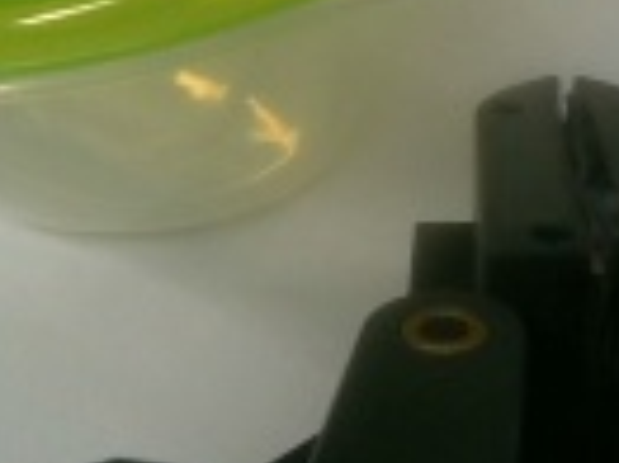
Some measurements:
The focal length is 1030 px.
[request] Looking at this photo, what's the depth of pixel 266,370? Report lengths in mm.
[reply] 128
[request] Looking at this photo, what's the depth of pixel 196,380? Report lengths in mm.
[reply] 128
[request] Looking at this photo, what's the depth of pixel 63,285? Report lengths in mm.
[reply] 135
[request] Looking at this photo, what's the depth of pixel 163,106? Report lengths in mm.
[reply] 127
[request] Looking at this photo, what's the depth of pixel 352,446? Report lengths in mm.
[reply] 63
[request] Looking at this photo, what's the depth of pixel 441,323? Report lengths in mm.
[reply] 75
